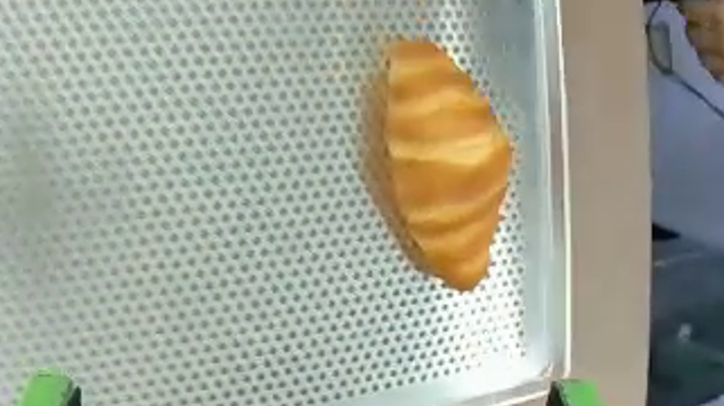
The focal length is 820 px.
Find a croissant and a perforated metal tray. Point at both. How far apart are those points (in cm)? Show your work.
Croissant: at (447, 145), depth ≈ 42.1 cm
Perforated metal tray: at (107, 111), depth ≈ 40.4 cm
Difference in the image plane ≈ 17.5 cm
Depth difference = 42.1 − 40.4 = 1.7 cm
Total distance = √(difference in the image plane² + depth difference²) = √(17.5² + 1.7²) = 17.6 cm
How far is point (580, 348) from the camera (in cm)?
51.9
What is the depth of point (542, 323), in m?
0.51
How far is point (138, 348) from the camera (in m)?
0.41
